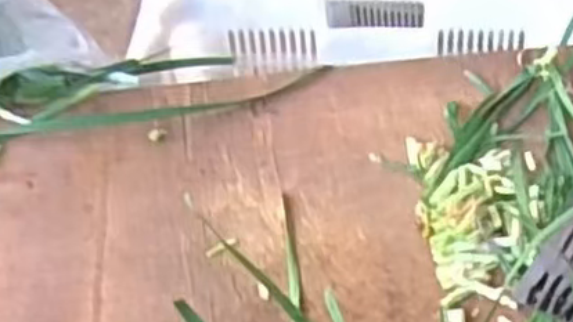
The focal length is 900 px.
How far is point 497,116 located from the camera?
0.765 m

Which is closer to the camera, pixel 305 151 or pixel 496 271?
pixel 496 271

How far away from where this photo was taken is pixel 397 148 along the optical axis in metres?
0.740

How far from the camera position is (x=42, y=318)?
2.126ft

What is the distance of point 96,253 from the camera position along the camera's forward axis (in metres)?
0.689

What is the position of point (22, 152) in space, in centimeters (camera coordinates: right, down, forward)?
(-21.5, -0.6, 78.0)

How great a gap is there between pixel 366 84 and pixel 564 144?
186mm

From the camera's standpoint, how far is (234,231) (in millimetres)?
693

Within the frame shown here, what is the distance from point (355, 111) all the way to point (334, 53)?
0.823 ft

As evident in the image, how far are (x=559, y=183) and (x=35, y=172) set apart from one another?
42.2cm

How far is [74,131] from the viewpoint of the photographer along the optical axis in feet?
2.618

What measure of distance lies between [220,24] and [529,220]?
0.473 metres

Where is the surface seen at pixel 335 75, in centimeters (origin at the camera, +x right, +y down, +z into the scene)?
(4.6, -7.8, 82.9)

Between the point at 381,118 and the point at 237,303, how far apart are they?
0.729ft

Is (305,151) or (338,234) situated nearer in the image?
(338,234)

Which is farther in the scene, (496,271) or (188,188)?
(188,188)

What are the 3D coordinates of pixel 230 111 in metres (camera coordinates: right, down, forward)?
(-0.047, -0.043, 0.798)

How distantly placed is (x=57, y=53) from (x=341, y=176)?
0.278 meters

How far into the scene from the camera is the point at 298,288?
2.110ft

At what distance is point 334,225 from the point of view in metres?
0.688

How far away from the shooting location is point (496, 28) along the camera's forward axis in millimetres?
983
